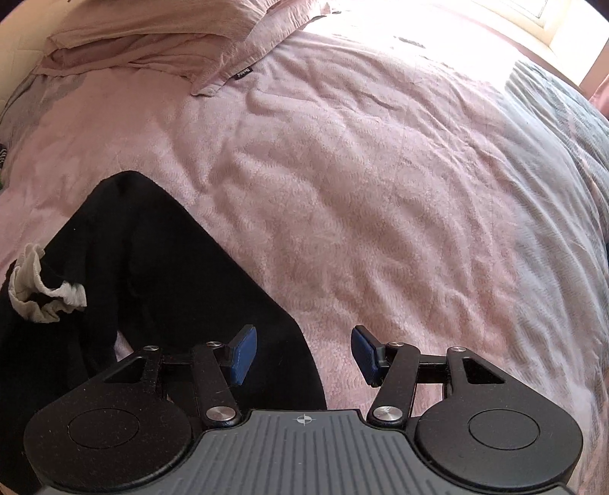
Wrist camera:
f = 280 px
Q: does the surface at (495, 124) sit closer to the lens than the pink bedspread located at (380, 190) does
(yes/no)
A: No
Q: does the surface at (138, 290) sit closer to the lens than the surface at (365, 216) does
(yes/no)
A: Yes
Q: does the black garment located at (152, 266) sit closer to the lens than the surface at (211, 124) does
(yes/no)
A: Yes
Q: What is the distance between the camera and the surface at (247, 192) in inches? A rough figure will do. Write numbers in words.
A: Ten inches
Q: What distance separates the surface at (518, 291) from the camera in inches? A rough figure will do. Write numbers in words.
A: Nine inches
